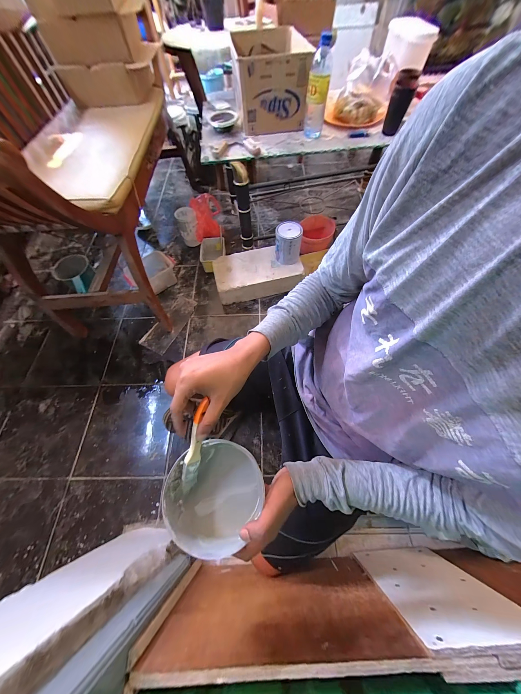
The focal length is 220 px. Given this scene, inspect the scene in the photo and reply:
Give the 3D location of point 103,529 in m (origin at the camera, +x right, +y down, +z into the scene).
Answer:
(-0.453, 0.527, 0.631)

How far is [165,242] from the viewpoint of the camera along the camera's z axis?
3.953 feet

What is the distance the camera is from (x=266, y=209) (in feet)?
4.111

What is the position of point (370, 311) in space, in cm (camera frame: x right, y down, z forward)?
(13.3, -4.4, 26.5)

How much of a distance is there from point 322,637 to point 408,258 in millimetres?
532

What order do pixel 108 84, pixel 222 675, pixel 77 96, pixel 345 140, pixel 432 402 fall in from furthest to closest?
pixel 77 96, pixel 108 84, pixel 345 140, pixel 222 675, pixel 432 402

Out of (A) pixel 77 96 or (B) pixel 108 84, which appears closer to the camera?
(B) pixel 108 84

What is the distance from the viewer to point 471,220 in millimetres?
159

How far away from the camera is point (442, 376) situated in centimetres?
22.9

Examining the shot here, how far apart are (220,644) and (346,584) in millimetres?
275

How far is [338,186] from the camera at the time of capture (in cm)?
121.8

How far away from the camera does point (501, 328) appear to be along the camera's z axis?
16.3cm

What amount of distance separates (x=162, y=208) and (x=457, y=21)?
63.30 inches

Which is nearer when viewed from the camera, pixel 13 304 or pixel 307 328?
pixel 307 328

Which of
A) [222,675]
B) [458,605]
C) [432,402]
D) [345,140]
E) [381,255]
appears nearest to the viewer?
[381,255]

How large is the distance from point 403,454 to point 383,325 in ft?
0.690

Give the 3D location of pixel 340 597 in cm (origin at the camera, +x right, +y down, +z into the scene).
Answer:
(15.2, 47.6, 41.6)

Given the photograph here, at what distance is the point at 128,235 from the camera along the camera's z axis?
675 mm

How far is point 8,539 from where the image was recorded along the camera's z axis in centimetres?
63.1

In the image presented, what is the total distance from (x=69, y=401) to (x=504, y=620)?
1172 mm

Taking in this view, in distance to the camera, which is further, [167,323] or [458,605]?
[167,323]

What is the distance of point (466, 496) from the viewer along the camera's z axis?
0.281 metres

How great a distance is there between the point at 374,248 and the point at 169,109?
6.006ft
